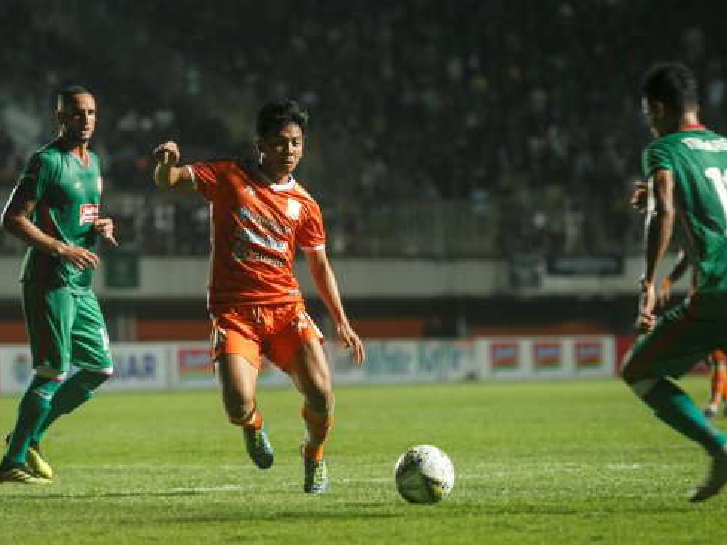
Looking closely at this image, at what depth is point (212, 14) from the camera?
73.7m

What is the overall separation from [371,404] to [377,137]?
25.5 metres

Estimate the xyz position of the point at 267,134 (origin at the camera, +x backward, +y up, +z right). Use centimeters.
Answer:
(-1787, 80, -56)

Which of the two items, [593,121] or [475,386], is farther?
[593,121]

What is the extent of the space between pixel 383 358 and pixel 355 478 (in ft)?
150

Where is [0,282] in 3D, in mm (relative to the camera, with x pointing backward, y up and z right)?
(-63731, -201, -7516)

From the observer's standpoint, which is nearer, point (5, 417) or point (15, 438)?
point (15, 438)

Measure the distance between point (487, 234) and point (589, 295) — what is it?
4.13m

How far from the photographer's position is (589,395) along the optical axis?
49955mm

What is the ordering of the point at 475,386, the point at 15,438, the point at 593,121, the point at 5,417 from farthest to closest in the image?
the point at 593,121, the point at 475,386, the point at 5,417, the point at 15,438

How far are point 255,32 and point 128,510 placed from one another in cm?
5710

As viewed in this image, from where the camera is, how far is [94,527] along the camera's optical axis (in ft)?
50.6

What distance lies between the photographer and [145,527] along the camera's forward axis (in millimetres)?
15328

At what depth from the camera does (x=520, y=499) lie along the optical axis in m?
17.4

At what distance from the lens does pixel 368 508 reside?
1677 cm

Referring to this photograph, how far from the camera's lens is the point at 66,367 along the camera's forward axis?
816 inches

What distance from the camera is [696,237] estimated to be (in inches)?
605

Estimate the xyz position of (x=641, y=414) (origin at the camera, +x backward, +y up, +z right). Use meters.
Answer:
(-37.15, -1.72, 3.36)

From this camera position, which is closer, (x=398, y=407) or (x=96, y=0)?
(x=398, y=407)

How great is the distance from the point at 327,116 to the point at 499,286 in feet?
18.7

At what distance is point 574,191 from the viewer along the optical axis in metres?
71.0

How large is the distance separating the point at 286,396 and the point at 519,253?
20539mm

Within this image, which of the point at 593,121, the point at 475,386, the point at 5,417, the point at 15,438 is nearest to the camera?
the point at 15,438
